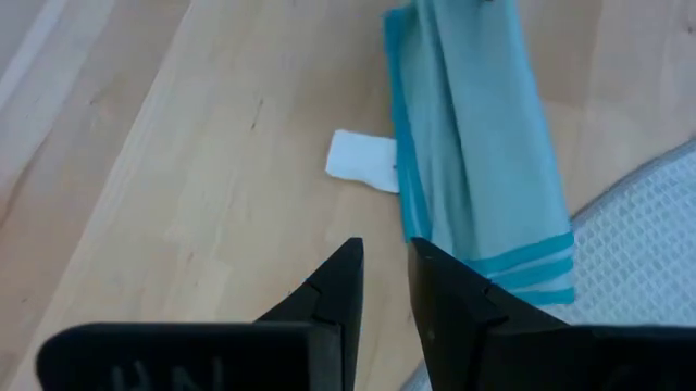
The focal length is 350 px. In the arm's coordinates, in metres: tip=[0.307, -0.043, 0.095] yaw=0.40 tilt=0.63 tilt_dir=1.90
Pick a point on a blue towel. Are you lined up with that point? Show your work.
Blue towel: pixel (460, 190)
Where the gripper would land, going straight down: (359, 278)
Error right in the image ~ 0.058 m
Error up in the image ~ 0.049 m
Image right, in the arm's axes = (cos(yaw), sin(yaw)) = (cos(0.40), sin(0.40)) = (0.921, 0.389)
Image up, in the arm's axes = (-sin(yaw), cos(yaw)) = (-0.389, 0.921)
Move = error right * image right + error up * image up = 0.058 * (0.921, 0.389) + 0.049 * (-0.389, 0.921) = (0.034, 0.068) m
New position = tip + move = (0.307, -0.043) + (0.034, 0.068) = (0.341, 0.025) m
Distance to move = sqrt(0.034**2 + 0.068**2) = 0.076 m
Lined up (within 0.02 m)? 0.076 >= 0.02, so no
